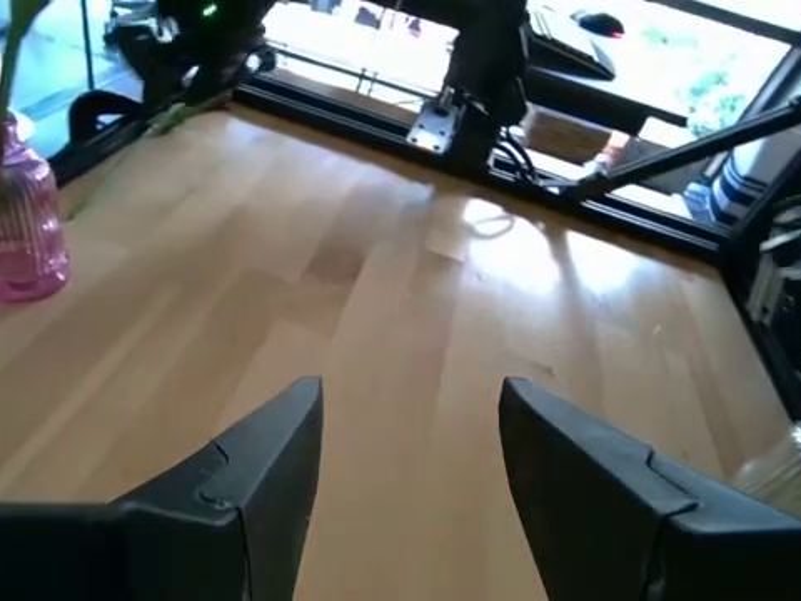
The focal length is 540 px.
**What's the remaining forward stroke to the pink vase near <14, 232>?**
25.7 centimetres

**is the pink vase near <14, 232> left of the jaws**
yes

